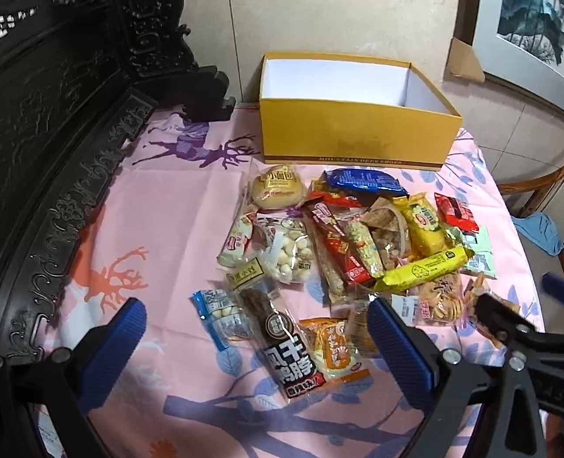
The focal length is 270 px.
| d(the surface at <142, 367>, the surface at <271, 111>) | 0.365 m. |
| distance from camera to the surface at <142, 367> | 0.242 m. |
| true distance the surface at <290, 31> to the surface at <432, 123> | 0.322 m. |
| the surface at <290, 31> vs the surface at <451, 272> farther | The surface at <290, 31>. |
| the surface at <432, 123> observed depth | 0.345 m. |
| farther object (the surface at <299, 428> | the surface at <139, 212>) | The surface at <139, 212>. |
| the surface at <271, 111> distance from viewpoint | 0.351 m. |
